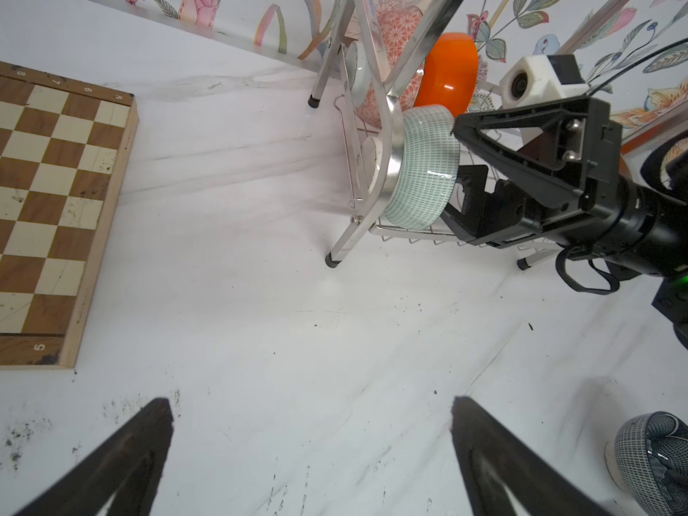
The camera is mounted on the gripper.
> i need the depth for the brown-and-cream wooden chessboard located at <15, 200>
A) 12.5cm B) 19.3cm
B) 19.3cm
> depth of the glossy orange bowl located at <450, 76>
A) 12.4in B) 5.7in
A) 12.4in
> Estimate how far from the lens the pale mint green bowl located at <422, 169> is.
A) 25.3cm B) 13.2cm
A) 25.3cm
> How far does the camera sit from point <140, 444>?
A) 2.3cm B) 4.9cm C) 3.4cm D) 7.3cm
D) 7.3cm
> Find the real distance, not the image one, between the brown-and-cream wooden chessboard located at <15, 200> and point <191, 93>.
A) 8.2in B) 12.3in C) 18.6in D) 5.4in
A) 8.2in
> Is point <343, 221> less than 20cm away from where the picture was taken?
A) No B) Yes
A) No
